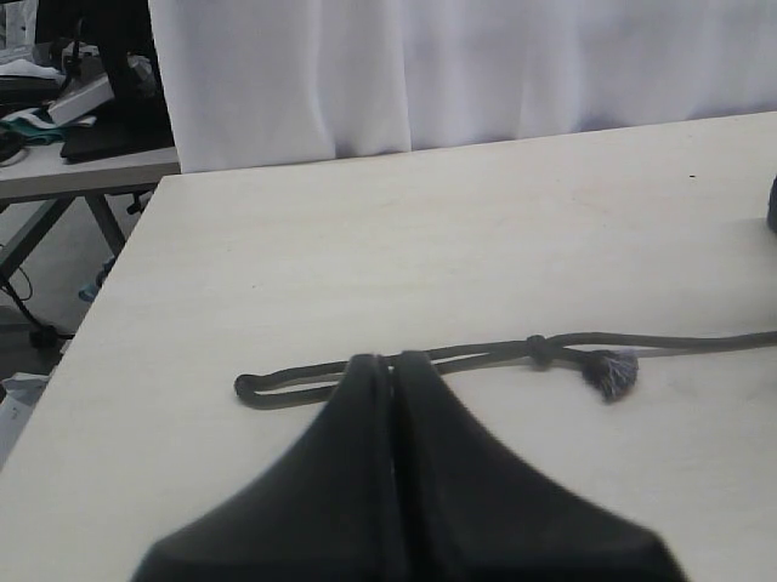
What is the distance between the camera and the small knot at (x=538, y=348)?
38.6 cm
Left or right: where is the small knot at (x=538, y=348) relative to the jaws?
right
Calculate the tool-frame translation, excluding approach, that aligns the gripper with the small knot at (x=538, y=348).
right 9.6 cm, down 11.5 cm
